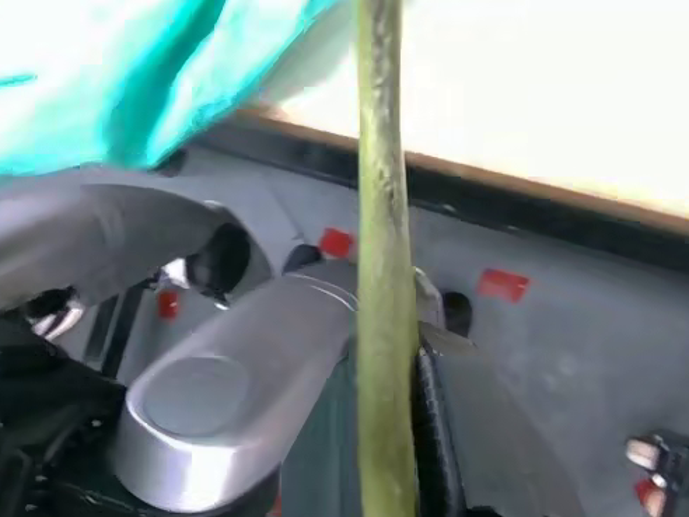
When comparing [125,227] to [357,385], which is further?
[125,227]

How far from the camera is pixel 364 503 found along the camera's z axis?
0.061 m

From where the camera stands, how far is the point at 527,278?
2.714 feet

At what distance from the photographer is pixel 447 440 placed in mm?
66

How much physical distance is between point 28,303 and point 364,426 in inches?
15.76

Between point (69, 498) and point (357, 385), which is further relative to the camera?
point (69, 498)

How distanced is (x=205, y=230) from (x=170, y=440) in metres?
0.354

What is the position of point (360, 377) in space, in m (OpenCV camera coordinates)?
(0.002, 0.016, 0.072)

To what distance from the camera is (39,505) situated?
25.3cm

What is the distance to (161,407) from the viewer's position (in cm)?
26.2

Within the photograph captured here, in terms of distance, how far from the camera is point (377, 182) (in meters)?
0.074

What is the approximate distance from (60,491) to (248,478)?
0.089 meters

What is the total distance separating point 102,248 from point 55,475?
238 millimetres

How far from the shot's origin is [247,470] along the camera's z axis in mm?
263

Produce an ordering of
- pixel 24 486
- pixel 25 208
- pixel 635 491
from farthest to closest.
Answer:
1. pixel 635 491
2. pixel 25 208
3. pixel 24 486

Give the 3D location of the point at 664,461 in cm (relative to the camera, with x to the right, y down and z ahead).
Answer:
(42.7, 27.1, 71.9)

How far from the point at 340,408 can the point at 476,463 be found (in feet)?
0.059

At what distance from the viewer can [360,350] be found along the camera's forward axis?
0.241 feet

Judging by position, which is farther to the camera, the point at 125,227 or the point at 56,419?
the point at 125,227

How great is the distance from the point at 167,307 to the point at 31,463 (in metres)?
0.712

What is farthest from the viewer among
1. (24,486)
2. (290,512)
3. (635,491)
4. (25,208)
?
(635,491)

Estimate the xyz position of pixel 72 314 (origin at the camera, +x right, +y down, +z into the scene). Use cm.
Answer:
(-22.7, 4.7, 45.6)

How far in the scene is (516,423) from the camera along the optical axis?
0.070 meters
